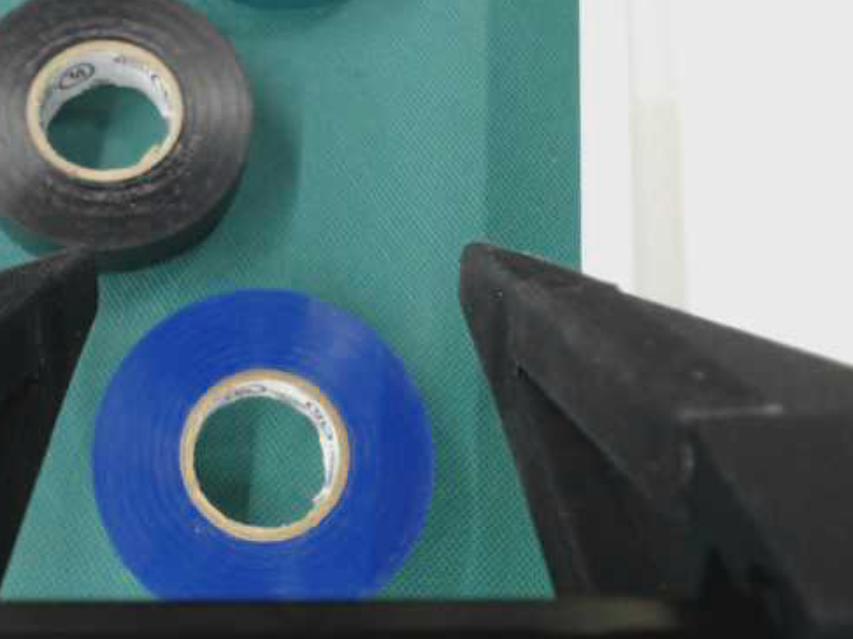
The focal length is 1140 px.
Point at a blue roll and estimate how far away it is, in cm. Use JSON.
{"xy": [278, 344], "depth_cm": 25.4}
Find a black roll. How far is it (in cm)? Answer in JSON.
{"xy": [78, 37], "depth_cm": 27.4}
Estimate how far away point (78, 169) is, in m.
0.262
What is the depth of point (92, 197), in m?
0.260
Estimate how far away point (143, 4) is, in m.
0.278
